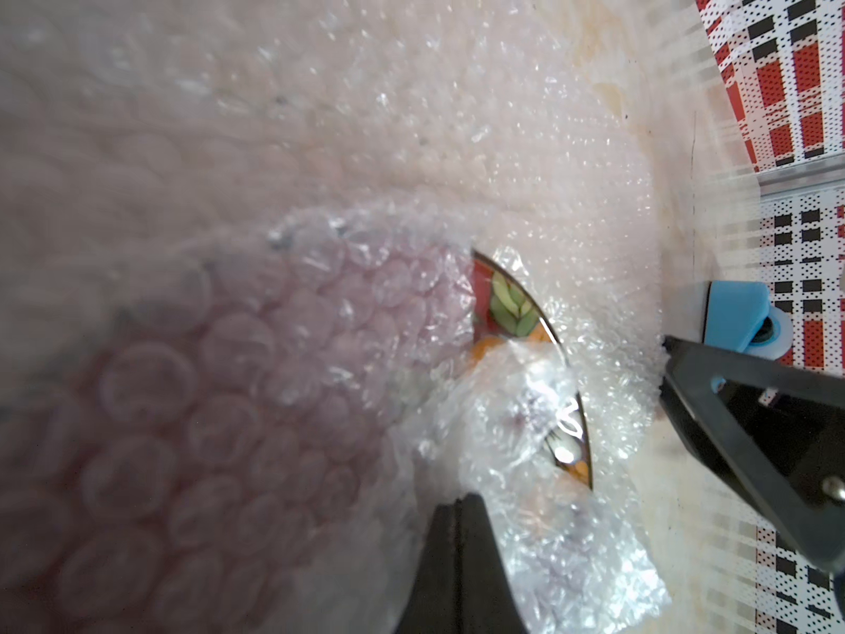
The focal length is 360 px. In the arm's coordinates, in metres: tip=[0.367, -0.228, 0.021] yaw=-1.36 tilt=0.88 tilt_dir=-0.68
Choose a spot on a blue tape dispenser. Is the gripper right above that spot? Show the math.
Blue tape dispenser: at (739, 313)
Spot straight below the gripper: (428, 500)
Gap right in the picture ≈ 0.331 m
Gap up in the picture ≈ 0.056 m
Picture right, in the arm's axes = (cos(yaw), sin(yaw)) = (cos(-1.36), sin(-1.36)) = (0.209, -0.978)
Picture up, in the arm's axes = (-sin(yaw), cos(yaw)) = (0.978, 0.209)
Move = gap right * picture right + gap up * picture up = 0.331 * (0.209, -0.978) + 0.056 * (0.978, 0.209) = (0.124, -0.312) m
Goal = tip + move = (0.367, -0.228) + (0.124, -0.312) = (0.491, -0.540) m
Length of the move = sqrt(0.124^2 + (-0.312)^2) = 0.336 m
Lined up (within 0.02 m)? 0.336 >= 0.02, so no
